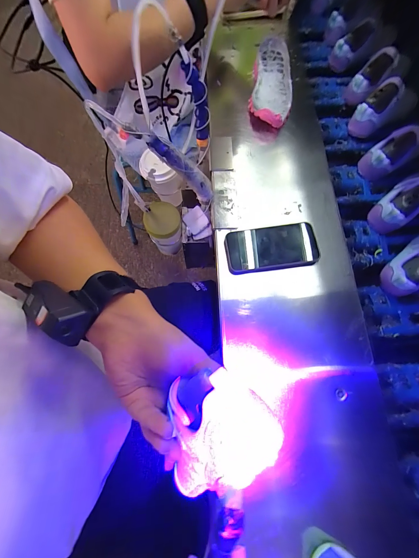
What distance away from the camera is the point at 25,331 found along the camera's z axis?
21.8 centimetres

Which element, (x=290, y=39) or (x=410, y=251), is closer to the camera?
(x=410, y=251)

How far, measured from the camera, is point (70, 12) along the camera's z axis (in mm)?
359

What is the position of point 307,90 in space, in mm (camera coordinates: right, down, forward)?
(253, -487, 640)

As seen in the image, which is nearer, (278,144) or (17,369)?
(17,369)

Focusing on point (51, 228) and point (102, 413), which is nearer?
point (51, 228)

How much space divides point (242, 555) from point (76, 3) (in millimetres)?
641

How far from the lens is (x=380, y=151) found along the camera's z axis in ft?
1.63

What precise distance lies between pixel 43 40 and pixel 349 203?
2.310 ft

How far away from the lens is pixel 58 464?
0.24 m

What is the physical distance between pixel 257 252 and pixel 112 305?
0.932ft

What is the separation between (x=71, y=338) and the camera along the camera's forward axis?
0.20 meters

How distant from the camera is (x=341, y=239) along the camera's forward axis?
47.3 cm

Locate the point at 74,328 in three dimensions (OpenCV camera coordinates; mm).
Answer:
(-109, 40, 200)

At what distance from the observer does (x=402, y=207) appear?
1.470 ft

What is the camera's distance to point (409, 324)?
457 millimetres

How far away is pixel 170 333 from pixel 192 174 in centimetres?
29.4

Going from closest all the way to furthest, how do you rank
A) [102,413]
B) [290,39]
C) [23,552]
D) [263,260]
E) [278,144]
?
[23,552] → [102,413] → [263,260] → [278,144] → [290,39]

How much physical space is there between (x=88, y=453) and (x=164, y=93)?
0.73 metres

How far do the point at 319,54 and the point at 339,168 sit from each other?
0.41 metres

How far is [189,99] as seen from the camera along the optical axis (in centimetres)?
62.1

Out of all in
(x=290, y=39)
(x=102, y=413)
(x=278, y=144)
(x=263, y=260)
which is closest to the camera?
(x=102, y=413)

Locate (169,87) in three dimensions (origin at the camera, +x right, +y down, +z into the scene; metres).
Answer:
(-0.101, -0.479, 0.620)
